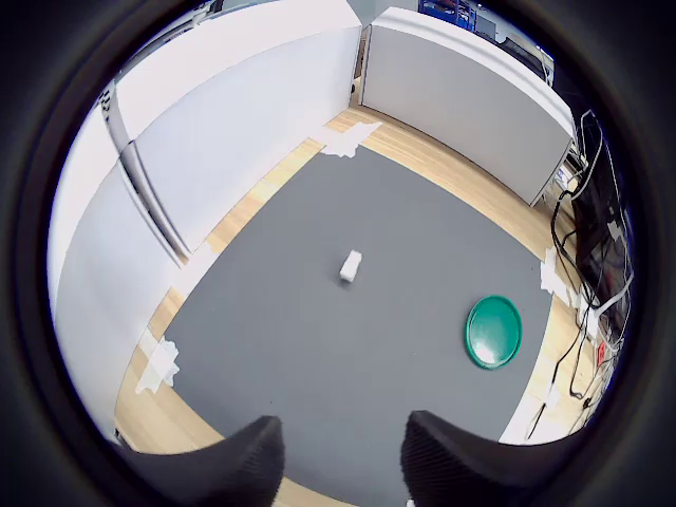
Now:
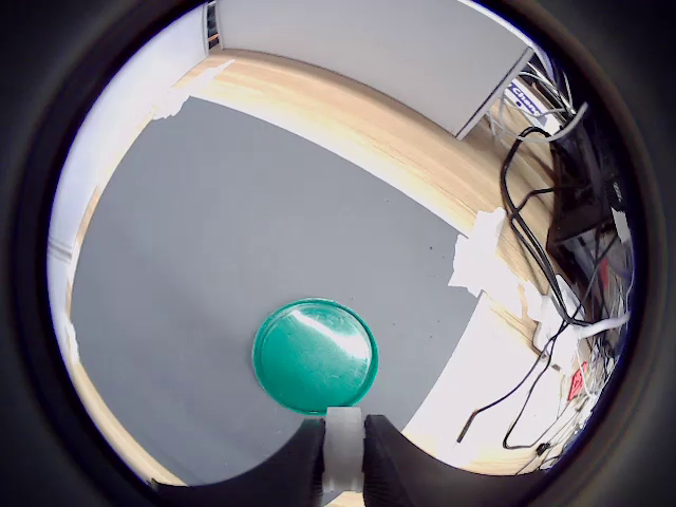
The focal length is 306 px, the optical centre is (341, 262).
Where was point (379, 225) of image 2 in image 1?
[510, 256]
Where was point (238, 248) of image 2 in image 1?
[447, 266]
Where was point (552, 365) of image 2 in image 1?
[586, 337]
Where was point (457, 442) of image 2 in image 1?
[552, 383]
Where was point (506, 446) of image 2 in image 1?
[571, 392]
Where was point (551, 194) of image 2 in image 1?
[575, 235]
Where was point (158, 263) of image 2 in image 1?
[382, 273]
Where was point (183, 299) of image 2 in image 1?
[410, 299]
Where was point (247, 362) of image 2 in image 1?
[459, 338]
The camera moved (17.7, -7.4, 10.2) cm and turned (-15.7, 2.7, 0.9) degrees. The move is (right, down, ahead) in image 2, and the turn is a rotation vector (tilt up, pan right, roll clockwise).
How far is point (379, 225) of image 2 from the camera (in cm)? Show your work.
In image 1: (510, 256)
Lens distortion: too large to triangulate
Estimated depth ~ 22.3 cm
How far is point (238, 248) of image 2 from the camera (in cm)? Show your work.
In image 1: (447, 266)
Lens distortion: too large to triangulate
Estimated depth ~ 20.8 cm
